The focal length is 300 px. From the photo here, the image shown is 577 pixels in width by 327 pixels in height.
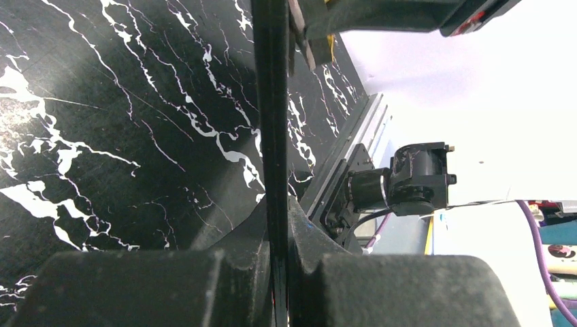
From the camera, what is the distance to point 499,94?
22.24 inches

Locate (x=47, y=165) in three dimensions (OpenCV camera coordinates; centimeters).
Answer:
(-14.8, -0.1, 18.2)

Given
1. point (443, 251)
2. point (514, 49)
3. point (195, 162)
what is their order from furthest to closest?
point (443, 251), point (514, 49), point (195, 162)

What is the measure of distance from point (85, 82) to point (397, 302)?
244 mm

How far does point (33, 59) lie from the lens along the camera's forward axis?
0.186 metres

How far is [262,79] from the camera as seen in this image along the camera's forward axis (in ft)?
0.170

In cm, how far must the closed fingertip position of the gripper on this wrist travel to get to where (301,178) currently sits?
23.6

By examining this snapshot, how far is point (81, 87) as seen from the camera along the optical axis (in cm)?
20.4

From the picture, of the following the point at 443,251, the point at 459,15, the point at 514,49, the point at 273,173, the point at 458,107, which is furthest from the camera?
the point at 443,251

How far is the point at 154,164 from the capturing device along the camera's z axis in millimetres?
235

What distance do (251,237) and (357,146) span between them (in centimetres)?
45.9

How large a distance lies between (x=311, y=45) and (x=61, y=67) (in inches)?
6.64

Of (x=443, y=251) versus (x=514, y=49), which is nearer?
(x=514, y=49)

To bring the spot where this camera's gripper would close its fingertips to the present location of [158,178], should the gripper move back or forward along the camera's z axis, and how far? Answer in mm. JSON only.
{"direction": "forward", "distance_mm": 87}

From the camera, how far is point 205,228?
26.1cm

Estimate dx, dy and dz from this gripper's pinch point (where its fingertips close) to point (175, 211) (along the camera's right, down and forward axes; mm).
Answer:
(-87, 20, 93)

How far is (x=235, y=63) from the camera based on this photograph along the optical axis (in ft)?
1.068

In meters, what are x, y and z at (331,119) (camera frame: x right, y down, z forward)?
(0.077, -0.075, 0.472)

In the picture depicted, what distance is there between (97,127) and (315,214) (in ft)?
0.890

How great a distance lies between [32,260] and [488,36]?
26.35 inches

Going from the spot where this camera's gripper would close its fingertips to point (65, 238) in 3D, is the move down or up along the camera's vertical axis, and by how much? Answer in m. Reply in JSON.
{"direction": "down", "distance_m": 0.028}

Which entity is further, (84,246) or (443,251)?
(443,251)

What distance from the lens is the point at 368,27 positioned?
0.545ft

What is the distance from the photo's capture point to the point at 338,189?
0.438 m

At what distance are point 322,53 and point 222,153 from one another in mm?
150

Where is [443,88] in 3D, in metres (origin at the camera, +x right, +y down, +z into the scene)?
(0.328, -0.160, 0.598)
